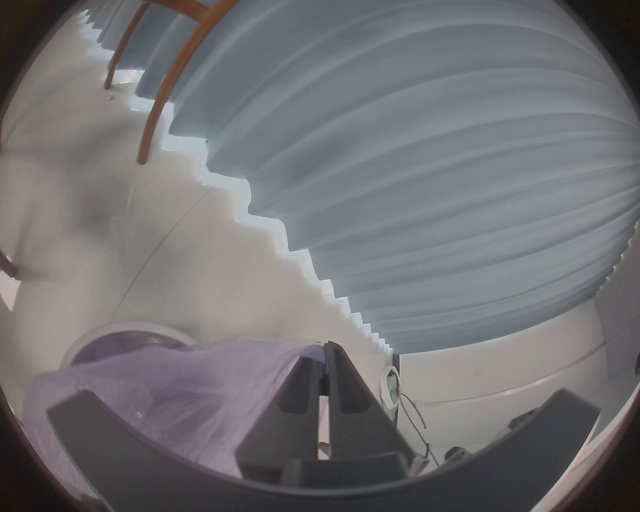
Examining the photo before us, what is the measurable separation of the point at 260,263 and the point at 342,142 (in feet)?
1.527

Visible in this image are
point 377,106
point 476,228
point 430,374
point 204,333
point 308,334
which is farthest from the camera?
point 430,374

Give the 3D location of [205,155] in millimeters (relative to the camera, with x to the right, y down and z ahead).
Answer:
(-365, -324, 435)

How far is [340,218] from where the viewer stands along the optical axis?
548mm

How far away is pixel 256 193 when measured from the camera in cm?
49.0

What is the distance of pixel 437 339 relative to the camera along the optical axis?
121.4 centimetres

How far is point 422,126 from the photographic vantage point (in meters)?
0.266

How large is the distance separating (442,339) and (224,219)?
5.669 feet

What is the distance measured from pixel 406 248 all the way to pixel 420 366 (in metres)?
1.669

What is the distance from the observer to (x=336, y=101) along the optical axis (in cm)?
31.3

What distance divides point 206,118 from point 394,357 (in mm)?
2309

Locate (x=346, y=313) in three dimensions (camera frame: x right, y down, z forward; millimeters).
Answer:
(168, 363, 1063)

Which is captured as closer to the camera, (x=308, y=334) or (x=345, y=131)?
(x=345, y=131)

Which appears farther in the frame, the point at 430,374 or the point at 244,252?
the point at 430,374

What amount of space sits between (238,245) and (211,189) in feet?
0.678

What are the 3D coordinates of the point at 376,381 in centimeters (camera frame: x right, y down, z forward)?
(49.2, 108.1, 125.4)

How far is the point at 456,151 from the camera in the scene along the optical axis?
340mm

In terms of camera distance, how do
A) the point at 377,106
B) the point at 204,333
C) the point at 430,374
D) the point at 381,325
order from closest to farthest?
the point at 377,106 < the point at 204,333 < the point at 381,325 < the point at 430,374

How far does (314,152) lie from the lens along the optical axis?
39.2cm

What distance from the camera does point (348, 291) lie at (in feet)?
2.778

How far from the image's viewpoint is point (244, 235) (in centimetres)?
56.5

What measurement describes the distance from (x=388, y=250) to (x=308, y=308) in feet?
1.421

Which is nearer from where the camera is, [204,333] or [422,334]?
[204,333]
